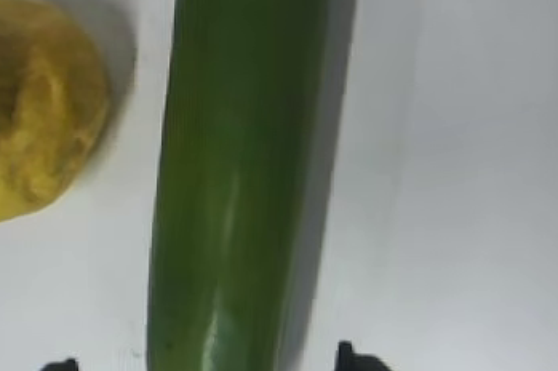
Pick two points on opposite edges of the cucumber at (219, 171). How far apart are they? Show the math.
Actual size ≈ 4.0 cm
Edges: (160, 164), (304, 182)
Size in pixels = √((304 − 160)² + (182 − 164)²) = 145 px
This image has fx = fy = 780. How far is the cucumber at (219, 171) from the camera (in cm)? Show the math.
Distance = focal length × actual size ÷ size in pixels = 780 × 4.0 ÷ 145 = 21.5 cm
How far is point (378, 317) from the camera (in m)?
0.231
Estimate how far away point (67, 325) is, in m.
0.275
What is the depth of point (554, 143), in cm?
20.9
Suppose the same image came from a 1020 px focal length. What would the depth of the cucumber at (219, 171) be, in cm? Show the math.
Distance = focal length × actual size ÷ size in pixels = 1020 × 4.0 ÷ 145 = 28.1 cm
